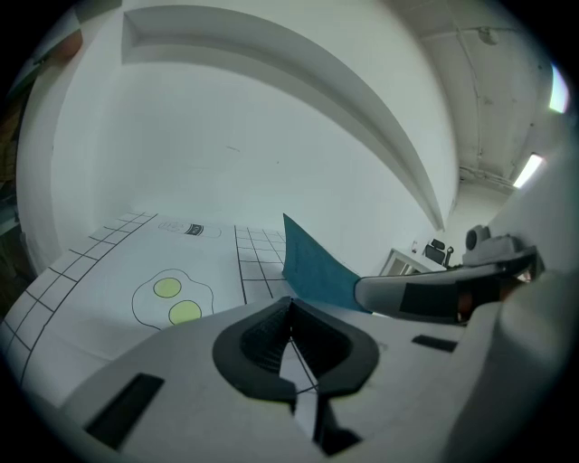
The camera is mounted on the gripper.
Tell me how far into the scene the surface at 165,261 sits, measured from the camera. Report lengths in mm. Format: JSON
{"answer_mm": 213}

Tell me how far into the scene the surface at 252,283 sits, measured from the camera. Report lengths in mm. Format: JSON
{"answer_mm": 256}

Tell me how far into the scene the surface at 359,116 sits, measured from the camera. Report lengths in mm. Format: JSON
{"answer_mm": 542}

